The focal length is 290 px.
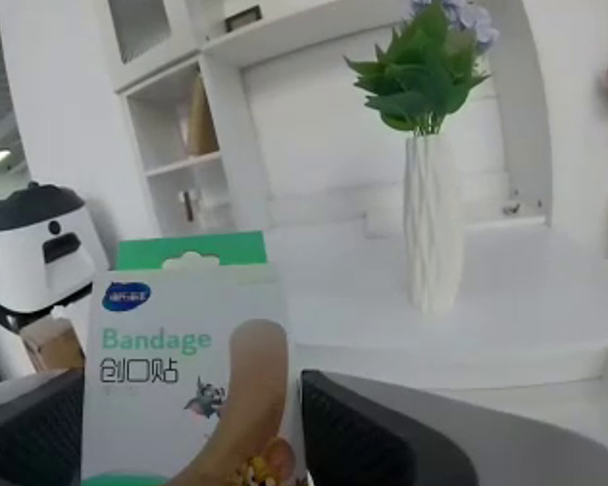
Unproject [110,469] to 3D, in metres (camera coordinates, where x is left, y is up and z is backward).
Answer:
(0.049, -0.067, -0.059)

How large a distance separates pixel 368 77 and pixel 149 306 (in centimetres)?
30.9

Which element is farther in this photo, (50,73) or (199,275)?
(50,73)

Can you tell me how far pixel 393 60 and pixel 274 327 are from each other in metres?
0.283

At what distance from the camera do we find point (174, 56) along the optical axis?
577 mm

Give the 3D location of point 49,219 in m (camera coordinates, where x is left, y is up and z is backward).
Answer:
(0.834, 0.074, -0.720)

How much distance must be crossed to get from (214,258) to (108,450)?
2.86 inches

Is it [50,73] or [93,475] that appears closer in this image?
[93,475]

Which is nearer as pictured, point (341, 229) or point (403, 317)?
point (403, 317)

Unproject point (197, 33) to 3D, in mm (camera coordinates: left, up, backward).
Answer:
(221, 508, -570)

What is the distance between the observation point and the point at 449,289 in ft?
1.216

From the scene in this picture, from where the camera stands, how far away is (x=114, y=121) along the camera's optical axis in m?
0.928

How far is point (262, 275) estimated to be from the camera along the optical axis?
0.102m

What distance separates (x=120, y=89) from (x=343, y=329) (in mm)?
803

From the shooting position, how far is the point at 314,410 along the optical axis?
0.266 ft

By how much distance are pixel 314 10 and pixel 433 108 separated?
43.5cm

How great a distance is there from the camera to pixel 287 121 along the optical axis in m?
0.840

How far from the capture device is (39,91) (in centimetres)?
93.7

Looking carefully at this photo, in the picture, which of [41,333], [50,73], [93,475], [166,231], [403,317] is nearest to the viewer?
[93,475]

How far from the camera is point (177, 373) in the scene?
0.249 feet

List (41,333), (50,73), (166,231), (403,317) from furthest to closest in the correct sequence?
(50,73) → (166,231) → (41,333) → (403,317)

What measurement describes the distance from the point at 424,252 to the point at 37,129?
173.3 centimetres

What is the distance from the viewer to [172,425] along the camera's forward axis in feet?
0.228
